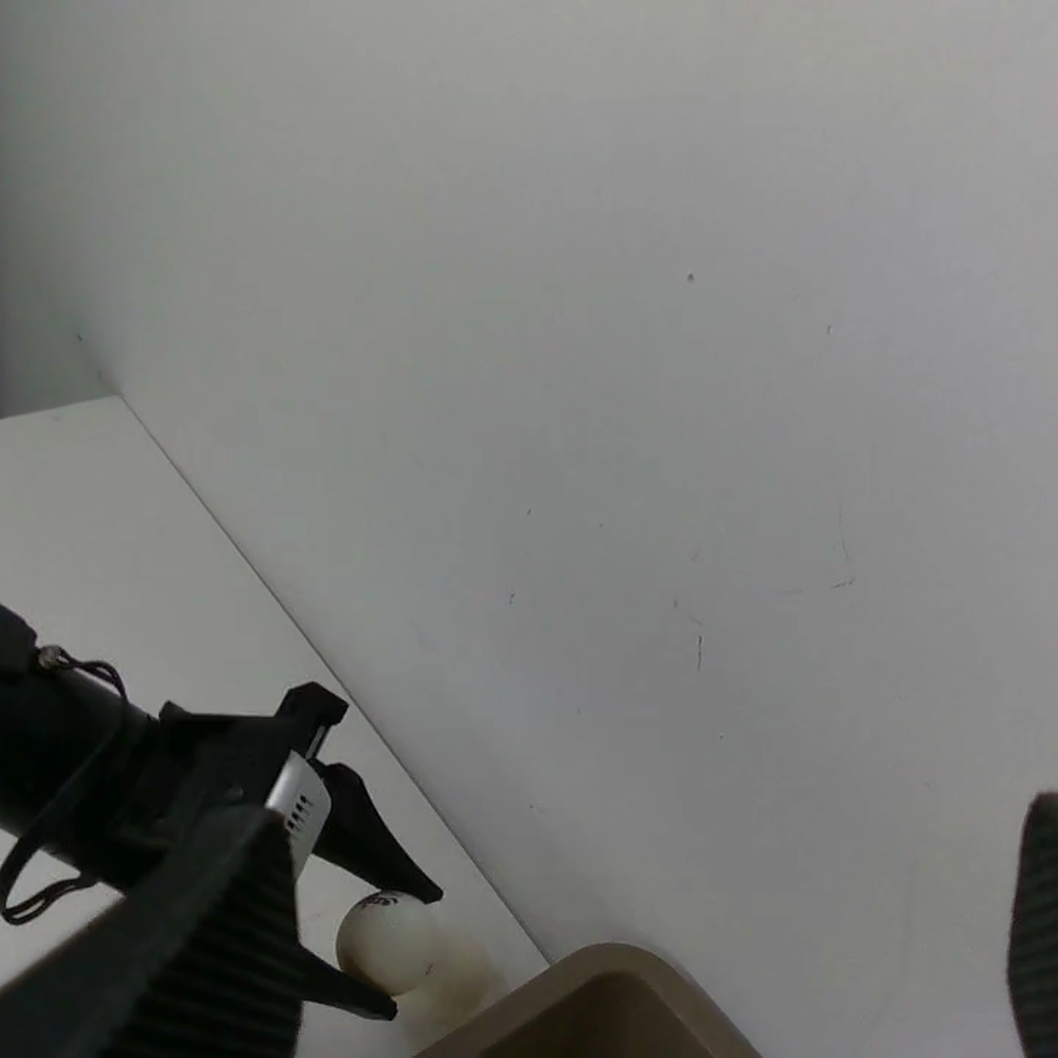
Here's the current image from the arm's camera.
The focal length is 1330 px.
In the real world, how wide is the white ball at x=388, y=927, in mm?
41 millimetres
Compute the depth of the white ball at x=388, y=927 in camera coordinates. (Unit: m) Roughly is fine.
0.55 metres
